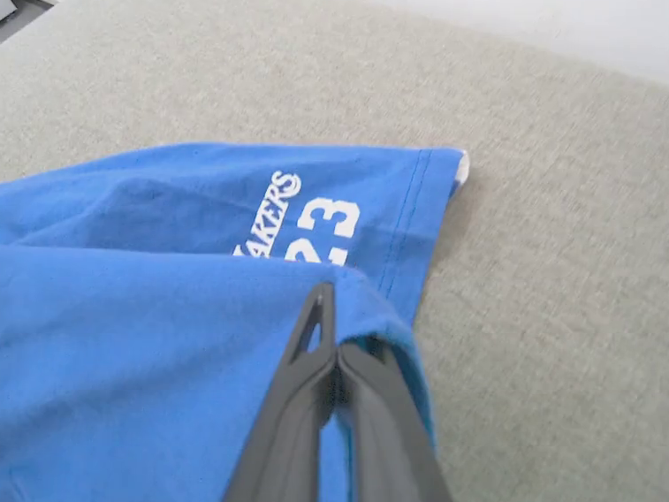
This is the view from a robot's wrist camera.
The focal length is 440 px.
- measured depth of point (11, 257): 20.2 cm.
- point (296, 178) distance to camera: 22.3 cm.
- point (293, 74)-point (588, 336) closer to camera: Point (588, 336).
